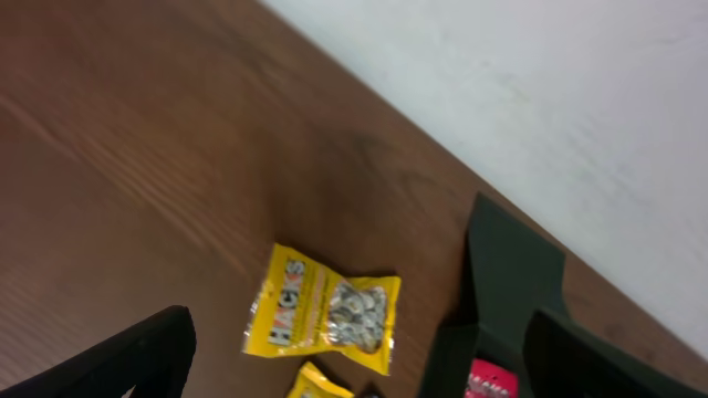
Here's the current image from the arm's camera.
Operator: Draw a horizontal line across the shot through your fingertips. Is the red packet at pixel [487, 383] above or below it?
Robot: below
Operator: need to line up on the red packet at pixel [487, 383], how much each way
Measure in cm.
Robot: 15.5cm to the right and 31.1cm down
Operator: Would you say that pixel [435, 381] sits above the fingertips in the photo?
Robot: no
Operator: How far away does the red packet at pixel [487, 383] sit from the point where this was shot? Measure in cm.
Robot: 42.4cm
